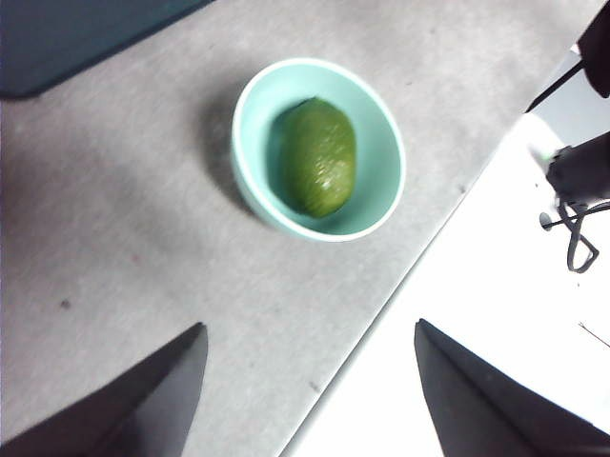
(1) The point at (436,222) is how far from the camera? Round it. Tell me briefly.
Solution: The depth is 37 cm.
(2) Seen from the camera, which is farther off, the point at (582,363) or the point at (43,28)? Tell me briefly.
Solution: The point at (582,363), I'd say.
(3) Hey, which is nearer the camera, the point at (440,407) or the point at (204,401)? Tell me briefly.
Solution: The point at (440,407) is nearer.
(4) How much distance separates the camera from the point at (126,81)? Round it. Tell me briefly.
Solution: Close to 29 cm.
